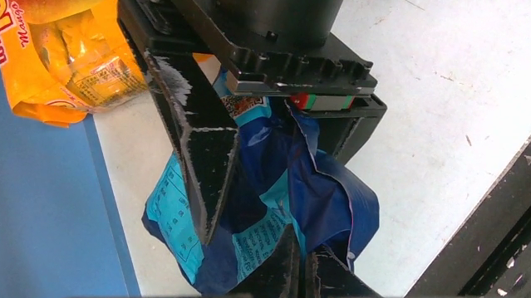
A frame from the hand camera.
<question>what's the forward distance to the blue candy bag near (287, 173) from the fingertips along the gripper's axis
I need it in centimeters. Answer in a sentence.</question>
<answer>In the gripper's forward direction, the gap from the tips to the blue candy bag near (287, 173) measures 0.9 cm.</answer>
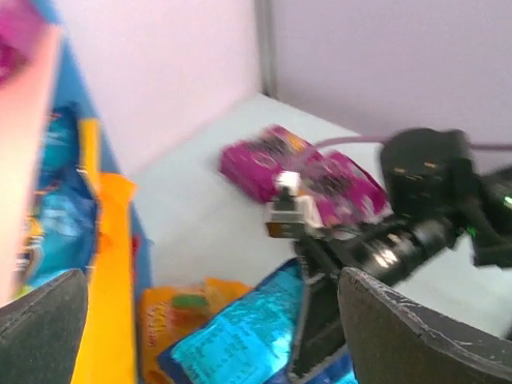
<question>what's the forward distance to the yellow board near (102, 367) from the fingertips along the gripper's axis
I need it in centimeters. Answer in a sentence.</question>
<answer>In the gripper's forward direction, the gap from the tips to the yellow board near (102, 367) measures 10.5 cm.</answer>
